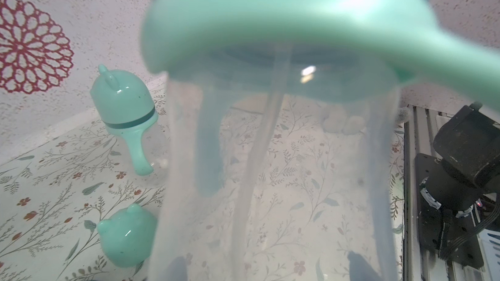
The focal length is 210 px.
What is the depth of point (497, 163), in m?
0.241
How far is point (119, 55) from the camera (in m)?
0.554
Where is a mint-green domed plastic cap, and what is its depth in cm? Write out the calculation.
Location: (120, 93)
Opposite edges: (95, 106), (143, 82)
Apparent size = sqrt((143 - 95)^2 + (106 - 82)^2) = 54 px
True size ≈ 6.8 cm
Depth = focal length * true size / apparent size = 210 * 6.8 / 54 = 26.4 cm
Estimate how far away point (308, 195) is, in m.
0.336
